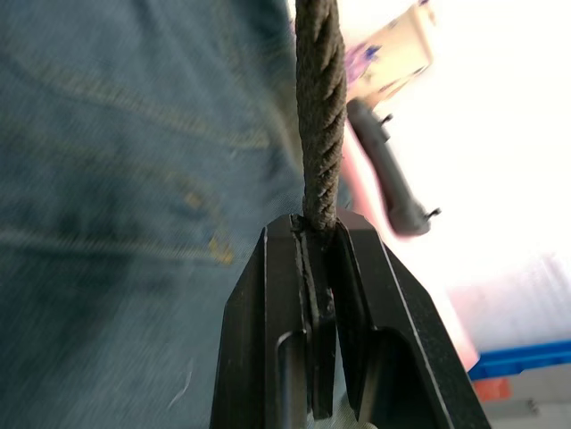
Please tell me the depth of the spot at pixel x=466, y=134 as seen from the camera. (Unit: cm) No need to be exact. The spot at pixel x=466, y=134 sits about 50 cm away.
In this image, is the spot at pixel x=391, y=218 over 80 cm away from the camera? Nope.
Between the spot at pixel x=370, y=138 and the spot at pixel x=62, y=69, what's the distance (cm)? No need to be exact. It's about 38 cm.
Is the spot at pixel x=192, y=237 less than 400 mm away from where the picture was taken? Yep.
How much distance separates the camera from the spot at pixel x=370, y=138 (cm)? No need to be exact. It's about 46 cm away.
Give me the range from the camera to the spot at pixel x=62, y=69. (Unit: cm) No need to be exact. It's 13 cm away.
